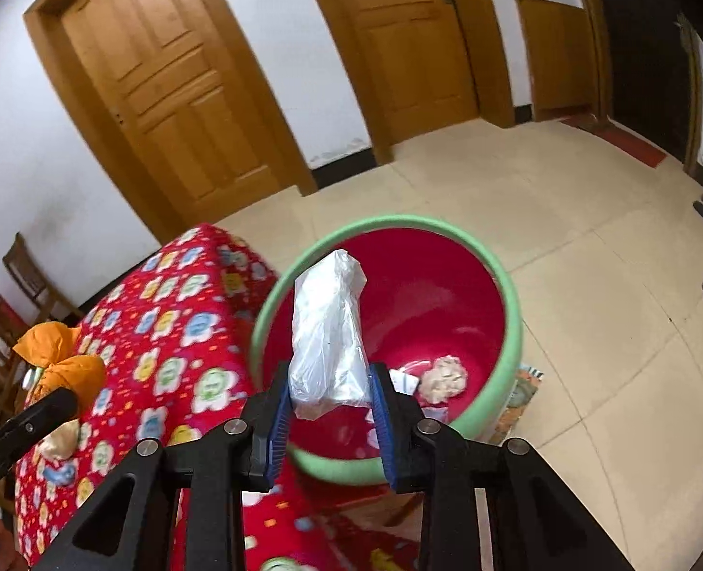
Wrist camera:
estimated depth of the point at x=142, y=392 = 0.208m
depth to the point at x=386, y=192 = 1.344m
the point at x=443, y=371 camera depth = 0.381m
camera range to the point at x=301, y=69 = 1.094m
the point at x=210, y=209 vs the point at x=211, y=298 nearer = the point at x=211, y=298
